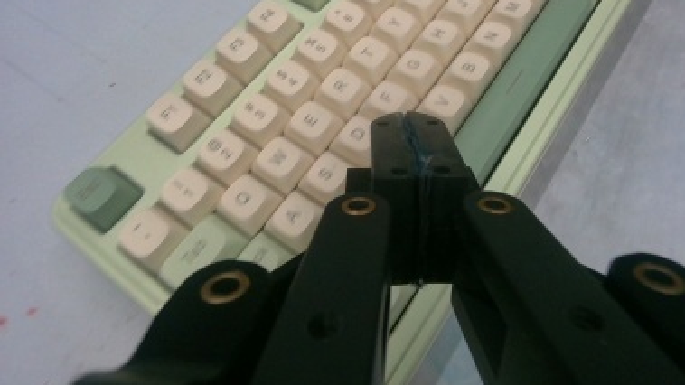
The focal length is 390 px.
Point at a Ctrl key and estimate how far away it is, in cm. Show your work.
Pixel: (102, 194)
Edges: (81, 173), (122, 214)
Size in the image = √((122 − 81)² + (214 − 173)²) = 58 px
Real size ≈ 2.0 cm
Depth = focal length × real size ÷ size in the image = 390 × 2.0 ÷ 58 = 13.4 cm
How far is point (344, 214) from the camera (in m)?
0.076
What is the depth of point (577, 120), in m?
0.171
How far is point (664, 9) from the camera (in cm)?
19.3
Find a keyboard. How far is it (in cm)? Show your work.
Pixel: (461, 38)
Edges: (64, 188), (630, 2)
Size in the image = √((630 − 64)² + (188 − 2)²) = 596 px
Real size ≈ 23.8 cm
Depth = focal length × real size ÷ size in the image = 390 × 23.8 ÷ 596 = 15.6 cm
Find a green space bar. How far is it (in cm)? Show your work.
Pixel: (494, 122)
Edges: (505, 66), (541, 89)
Size in the image = √((541 − 505)² + (89 − 66)²) = 43 px
Real size ≈ 1.7 cm
Depth = focal length × real size ÷ size in the image = 390 × 1.7 ÷ 43 = 15.4 cm
